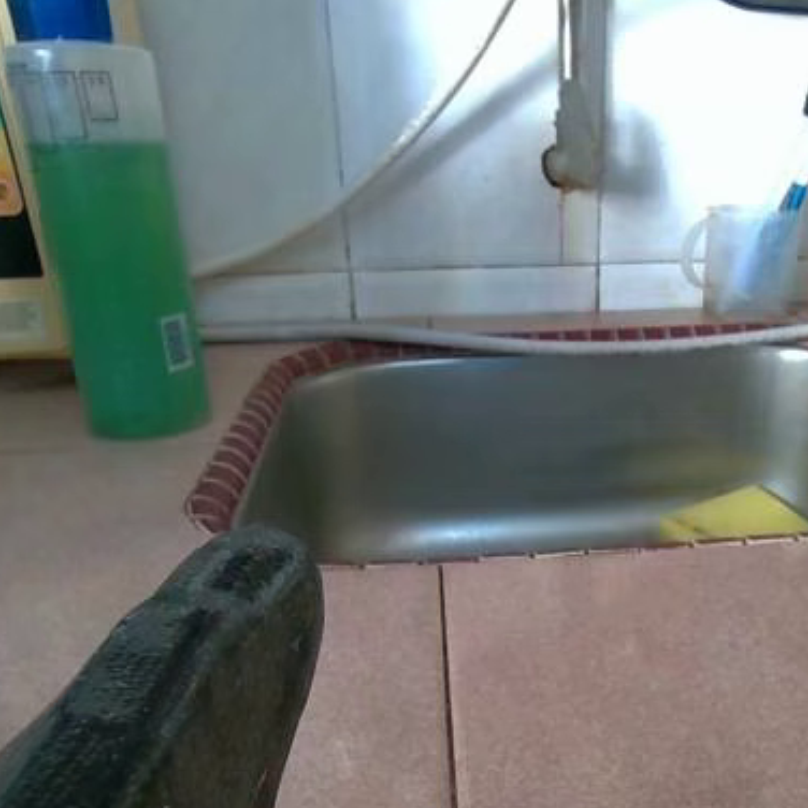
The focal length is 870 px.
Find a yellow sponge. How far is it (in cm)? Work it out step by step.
Location: (748, 512)
Edge pixels: (668, 517), (792, 508)
Size in pixels = √((792 − 668)² + (517 − 508)²) = 124 px
Actual size ≈ 9.2 cm
Depth = focal length × actual size / size in pixels = 870 × 9.2 / 124 = 64.5 cm
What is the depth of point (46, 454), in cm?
40.8
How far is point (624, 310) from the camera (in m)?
0.690
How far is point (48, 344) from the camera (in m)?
0.476
